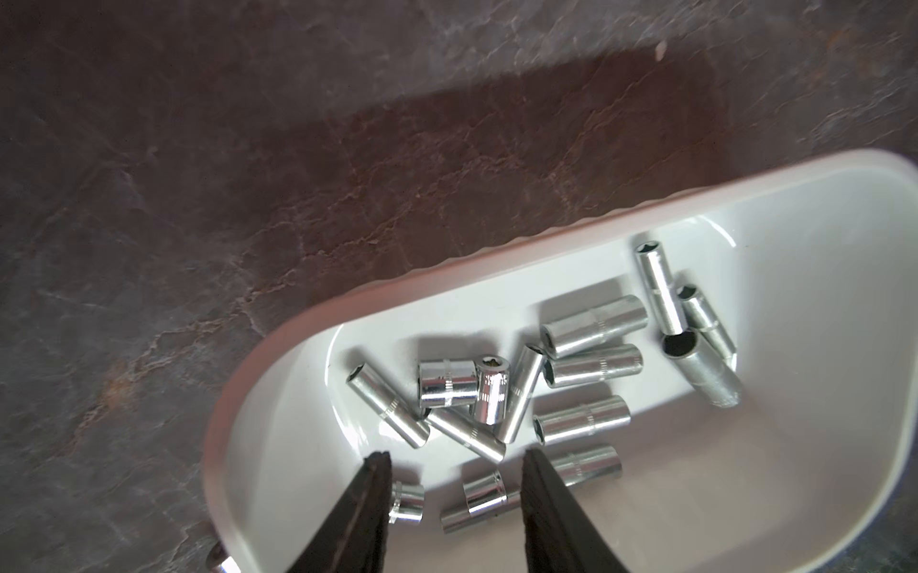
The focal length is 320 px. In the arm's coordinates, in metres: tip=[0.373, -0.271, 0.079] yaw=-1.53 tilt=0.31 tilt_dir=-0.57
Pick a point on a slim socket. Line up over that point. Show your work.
Slim socket: at (365, 378)
Going straight down, the gripper lands at: (435, 376)
Gap right in the image ≈ -0.031 m
Gap up in the image ≈ 0.001 m
Image right, in the arm's axes = (cos(yaw), sin(yaw)) = (cos(-1.53), sin(-1.53)) = (0.041, -0.999)
Image up, in the arm's axes = (-sin(yaw), cos(yaw)) = (0.999, 0.041)
Move = gap right * image right + gap up * image up = -0.031 * (0.041, -0.999) + 0.001 * (0.999, 0.041) = (0.000, 0.031) m
Target = tip + move = (0.373, -0.271) + (0.000, 0.031) = (0.373, -0.240) m
Distance to move = sqrt(0.000^2 + 0.031^2) = 0.031 m
Lined up before the move (within 0.02 m)? 0.031 >= 0.02, so no
